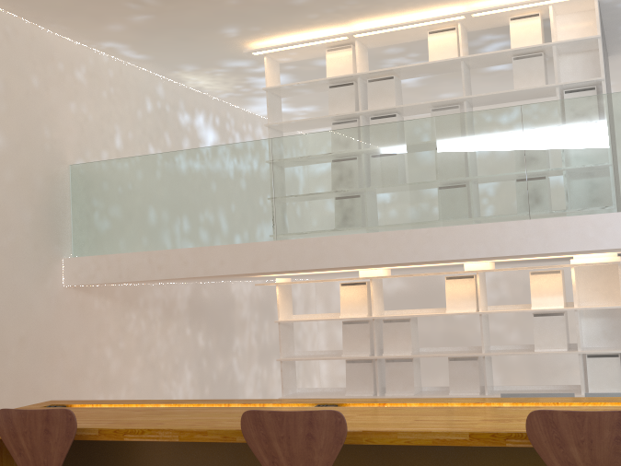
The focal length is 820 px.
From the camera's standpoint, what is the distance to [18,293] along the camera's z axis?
6082 mm

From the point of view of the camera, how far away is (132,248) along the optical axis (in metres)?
6.45

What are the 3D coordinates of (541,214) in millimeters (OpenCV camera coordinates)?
(1499, -123, 5270)

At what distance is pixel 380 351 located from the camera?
22.7ft

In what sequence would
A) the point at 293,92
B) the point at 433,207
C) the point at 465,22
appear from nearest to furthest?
the point at 433,207 < the point at 465,22 < the point at 293,92

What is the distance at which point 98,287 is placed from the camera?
697 cm

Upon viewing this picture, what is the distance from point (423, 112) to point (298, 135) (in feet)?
5.08

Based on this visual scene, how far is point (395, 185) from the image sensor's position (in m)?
5.65

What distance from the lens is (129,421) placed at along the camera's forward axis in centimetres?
336

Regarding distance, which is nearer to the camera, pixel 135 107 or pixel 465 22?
pixel 465 22

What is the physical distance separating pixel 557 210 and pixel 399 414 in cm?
261

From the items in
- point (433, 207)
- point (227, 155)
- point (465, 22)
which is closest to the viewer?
point (433, 207)

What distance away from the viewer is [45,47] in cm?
656

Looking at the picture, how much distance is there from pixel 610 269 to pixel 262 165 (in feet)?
9.37

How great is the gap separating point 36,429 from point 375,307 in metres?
4.04

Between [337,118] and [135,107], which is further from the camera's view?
[135,107]

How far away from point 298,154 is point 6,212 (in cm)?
219

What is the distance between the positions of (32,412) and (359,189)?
3.09m

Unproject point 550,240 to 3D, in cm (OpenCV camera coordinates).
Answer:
(152, 5, 514)

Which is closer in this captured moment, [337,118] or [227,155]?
[227,155]

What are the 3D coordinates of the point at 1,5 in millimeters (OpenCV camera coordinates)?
(-2293, -1690, 6059)

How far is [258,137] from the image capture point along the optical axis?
33.3 feet

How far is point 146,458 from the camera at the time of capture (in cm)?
399
